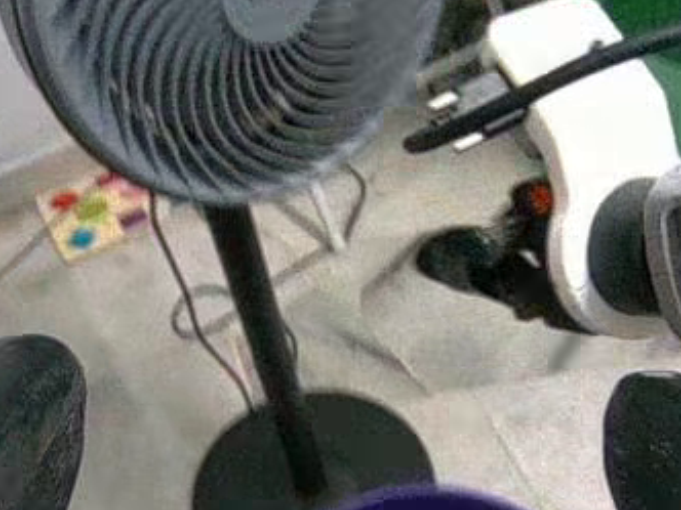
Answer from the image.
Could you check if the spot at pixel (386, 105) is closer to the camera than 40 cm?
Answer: No.
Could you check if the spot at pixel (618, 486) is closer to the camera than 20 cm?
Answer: Yes.
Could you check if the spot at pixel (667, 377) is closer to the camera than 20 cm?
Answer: Yes.
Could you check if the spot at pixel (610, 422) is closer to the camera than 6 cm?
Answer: No.
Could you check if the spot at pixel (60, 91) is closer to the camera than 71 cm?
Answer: Yes.
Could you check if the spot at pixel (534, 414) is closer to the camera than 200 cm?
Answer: Yes.
